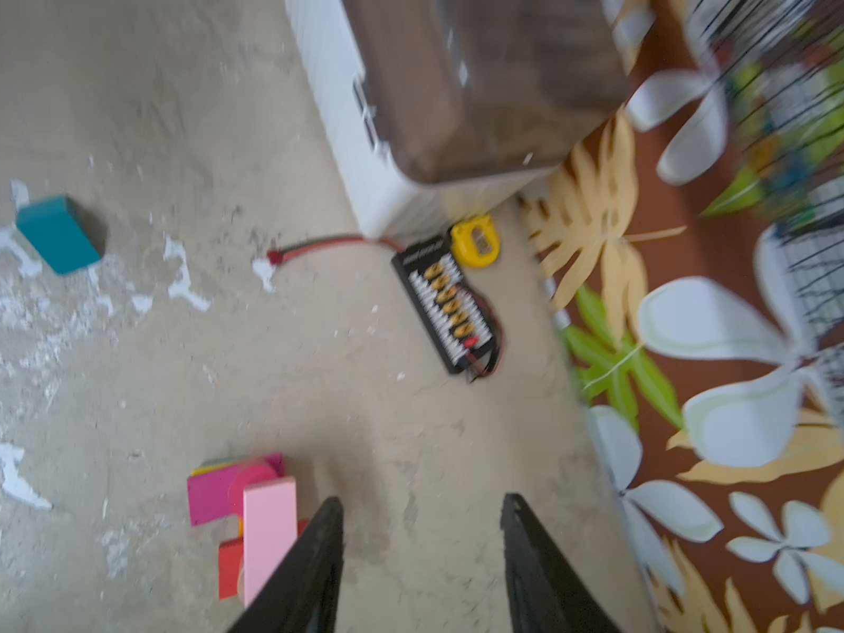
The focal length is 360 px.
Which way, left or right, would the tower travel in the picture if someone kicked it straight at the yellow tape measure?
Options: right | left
right

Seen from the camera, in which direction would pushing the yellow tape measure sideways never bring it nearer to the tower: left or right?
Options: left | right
right

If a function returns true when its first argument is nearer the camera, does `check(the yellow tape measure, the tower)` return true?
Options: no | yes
no

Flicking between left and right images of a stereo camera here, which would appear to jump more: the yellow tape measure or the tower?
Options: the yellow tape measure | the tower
the tower

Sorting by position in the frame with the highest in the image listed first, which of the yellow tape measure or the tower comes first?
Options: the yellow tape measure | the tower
the yellow tape measure

